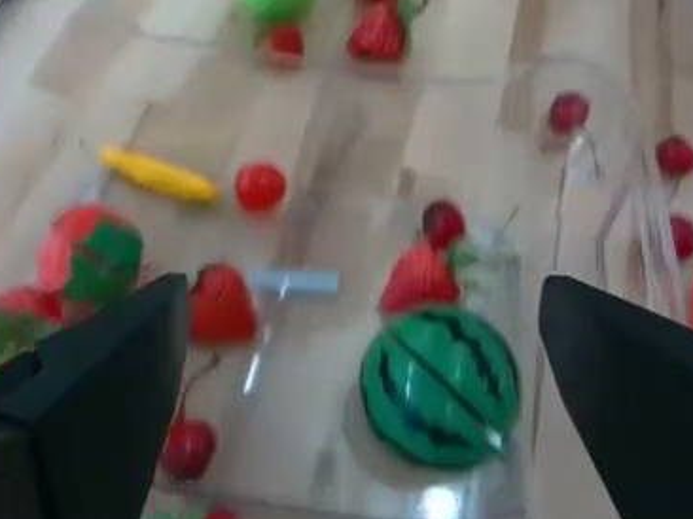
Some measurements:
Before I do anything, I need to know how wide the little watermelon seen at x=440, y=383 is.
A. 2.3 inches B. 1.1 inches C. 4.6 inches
A
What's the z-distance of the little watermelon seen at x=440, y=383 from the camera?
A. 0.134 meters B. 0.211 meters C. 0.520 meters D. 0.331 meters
B
